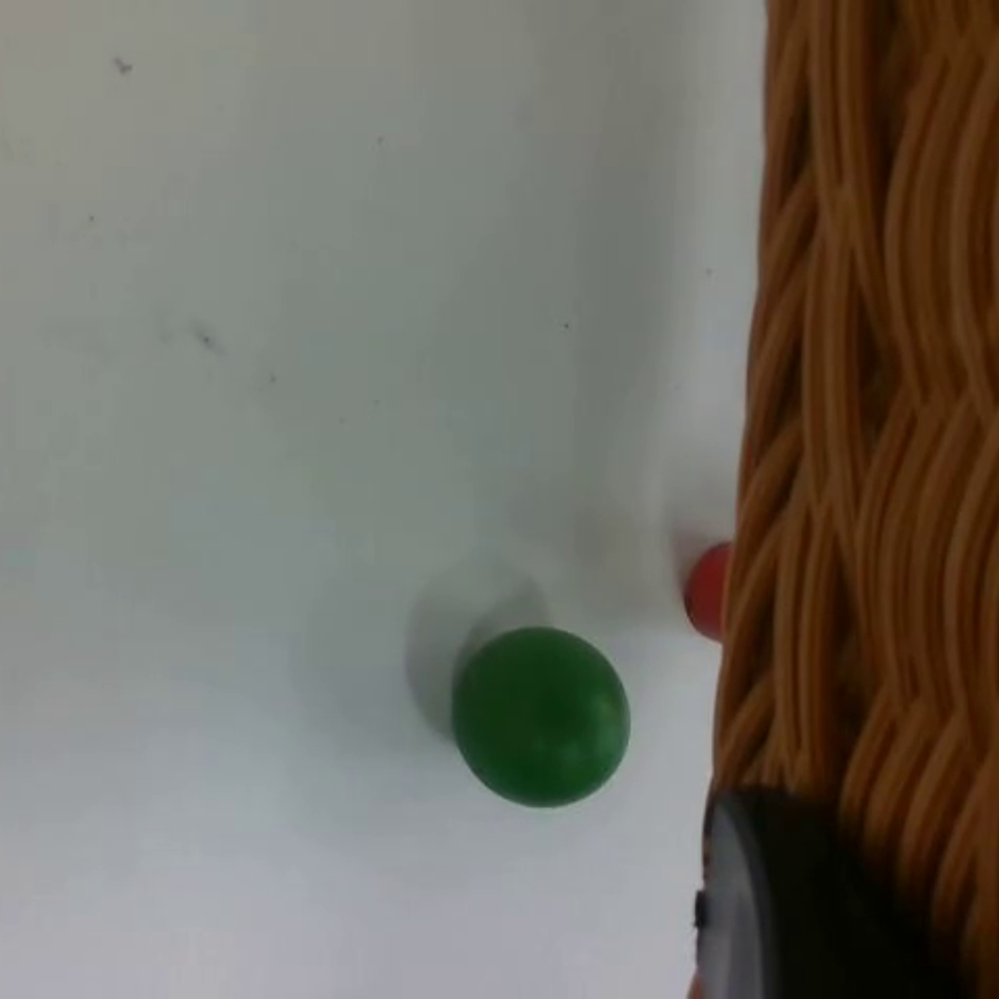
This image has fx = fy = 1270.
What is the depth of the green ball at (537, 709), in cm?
30.2
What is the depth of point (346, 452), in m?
0.307
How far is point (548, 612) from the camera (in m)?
0.338
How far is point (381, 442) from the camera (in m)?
0.310
